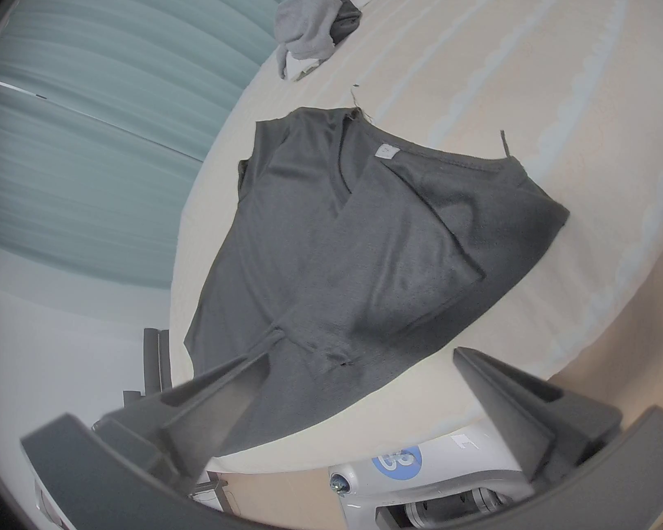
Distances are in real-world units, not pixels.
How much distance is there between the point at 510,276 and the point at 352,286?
0.10 meters

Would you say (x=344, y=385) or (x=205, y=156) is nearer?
(x=344, y=385)

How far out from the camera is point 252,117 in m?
0.52

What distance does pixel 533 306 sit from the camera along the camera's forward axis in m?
0.08

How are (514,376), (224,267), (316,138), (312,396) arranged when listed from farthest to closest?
(224,267)
(316,138)
(312,396)
(514,376)

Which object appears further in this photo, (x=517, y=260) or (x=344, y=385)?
(x=344, y=385)

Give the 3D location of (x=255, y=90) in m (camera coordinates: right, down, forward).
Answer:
(-0.315, -0.663, 0.649)

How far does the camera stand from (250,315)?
0.27 meters

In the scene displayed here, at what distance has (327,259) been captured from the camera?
0.17 m

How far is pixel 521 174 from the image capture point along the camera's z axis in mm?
80

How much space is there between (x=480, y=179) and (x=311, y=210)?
0.518 feet

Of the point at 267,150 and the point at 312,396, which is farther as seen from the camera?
the point at 267,150

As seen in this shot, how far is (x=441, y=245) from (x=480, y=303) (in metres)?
0.04

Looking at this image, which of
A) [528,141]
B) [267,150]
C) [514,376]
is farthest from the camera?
[267,150]

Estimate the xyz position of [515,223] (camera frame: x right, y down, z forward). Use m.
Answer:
(0.093, -0.020, 0.082)

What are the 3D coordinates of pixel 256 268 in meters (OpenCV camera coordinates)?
(-0.098, 0.006, 0.275)

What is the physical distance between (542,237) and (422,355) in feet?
0.30

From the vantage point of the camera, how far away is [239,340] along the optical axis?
0.924ft

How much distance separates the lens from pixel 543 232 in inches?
2.86

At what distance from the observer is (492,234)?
92 millimetres

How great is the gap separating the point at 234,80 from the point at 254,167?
1.28m

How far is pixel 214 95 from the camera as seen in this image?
102.1 centimetres

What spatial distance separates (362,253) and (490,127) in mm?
127
